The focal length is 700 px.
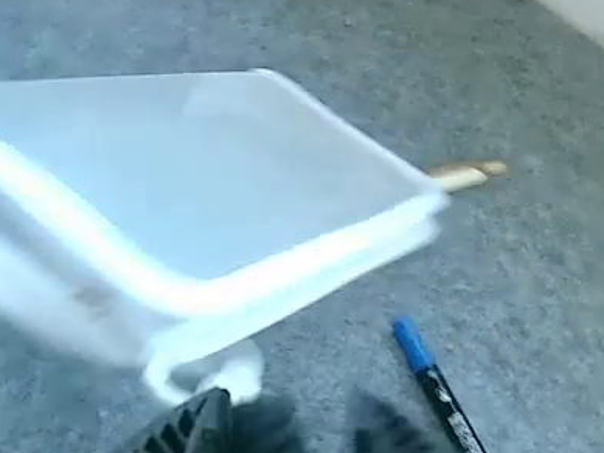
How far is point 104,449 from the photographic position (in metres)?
0.261

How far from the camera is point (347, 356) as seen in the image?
11.78 inches

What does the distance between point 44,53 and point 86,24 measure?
0.105 feet

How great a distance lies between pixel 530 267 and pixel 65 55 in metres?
0.261

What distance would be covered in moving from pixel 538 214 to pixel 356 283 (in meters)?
0.111

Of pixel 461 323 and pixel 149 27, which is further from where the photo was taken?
pixel 149 27

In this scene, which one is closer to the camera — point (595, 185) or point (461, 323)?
point (461, 323)

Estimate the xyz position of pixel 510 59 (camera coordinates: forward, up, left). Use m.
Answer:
(0.439, 0.101, -0.127)

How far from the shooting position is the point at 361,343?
0.998 ft

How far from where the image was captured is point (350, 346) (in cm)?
30.2

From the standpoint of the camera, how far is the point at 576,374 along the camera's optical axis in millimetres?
313

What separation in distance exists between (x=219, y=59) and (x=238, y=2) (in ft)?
0.169

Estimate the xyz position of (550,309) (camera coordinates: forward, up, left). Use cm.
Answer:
(33.2, -3.9, -11.7)

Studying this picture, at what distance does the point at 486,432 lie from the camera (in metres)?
0.290

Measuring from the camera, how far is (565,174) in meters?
0.388

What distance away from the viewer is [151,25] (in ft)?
1.307

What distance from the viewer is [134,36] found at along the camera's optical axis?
39.0 cm

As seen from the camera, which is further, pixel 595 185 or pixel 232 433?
pixel 595 185

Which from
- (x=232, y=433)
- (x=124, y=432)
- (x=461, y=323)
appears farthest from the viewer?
(x=461, y=323)

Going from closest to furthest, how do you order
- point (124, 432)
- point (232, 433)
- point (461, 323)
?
point (232, 433) < point (124, 432) < point (461, 323)

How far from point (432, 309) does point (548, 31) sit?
0.777ft

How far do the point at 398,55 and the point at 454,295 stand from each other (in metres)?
0.164

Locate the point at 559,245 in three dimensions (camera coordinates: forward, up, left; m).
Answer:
(0.356, -0.010, -0.130)
